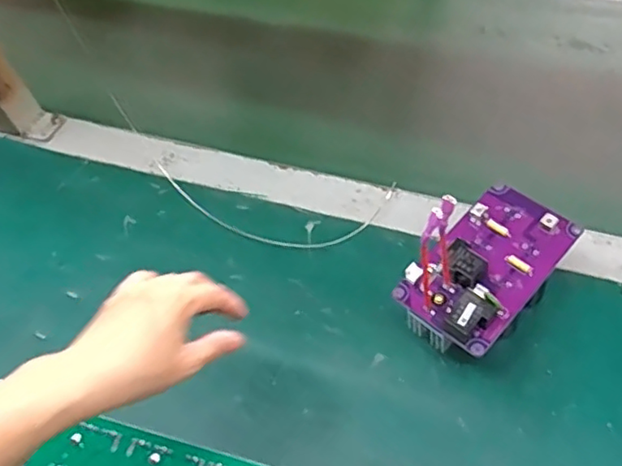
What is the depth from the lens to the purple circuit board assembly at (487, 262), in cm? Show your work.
Edges: (530, 198), (431, 345)
Actual span parallel to the image plane ≈ 14.3 cm
Span in pixels = sqrt((530 - 431)^2 + (345 - 198)^2) = 177 px
Focal length ≈ 620 px
Depth = focal length * actual span / span in pixels = 620 * 14.3 / 177 = 50.1 cm
